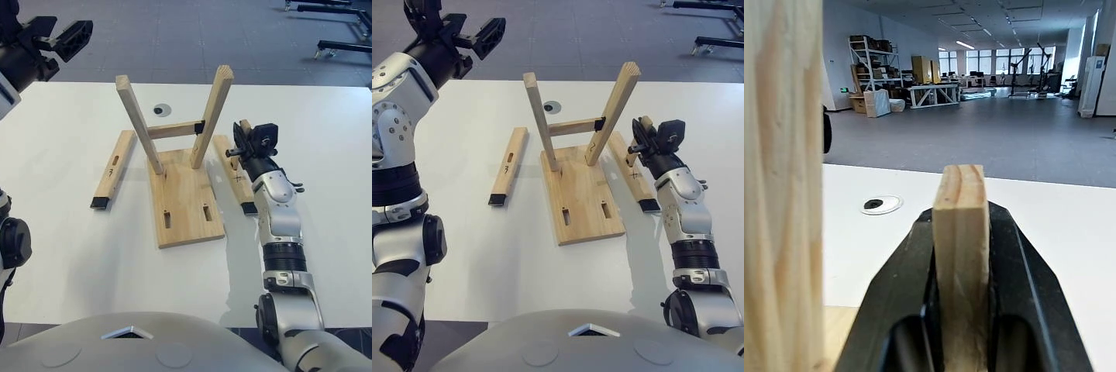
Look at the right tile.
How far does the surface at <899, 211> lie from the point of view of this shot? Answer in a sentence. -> In camera coordinates, the surface at <899, 211> has a depth of 30.4 centimeters.
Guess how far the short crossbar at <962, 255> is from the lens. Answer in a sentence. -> Relative to the camera, the short crossbar at <962, 255> sits at a depth of 5.4 centimeters.
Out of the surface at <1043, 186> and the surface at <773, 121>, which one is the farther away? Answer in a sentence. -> Checking the surface at <1043, 186> against the surface at <773, 121>, the farther from the camera turns out to be the surface at <1043, 186>.
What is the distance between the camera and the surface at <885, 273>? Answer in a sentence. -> The surface at <885, 273> sits 6.4 centimeters from the camera.
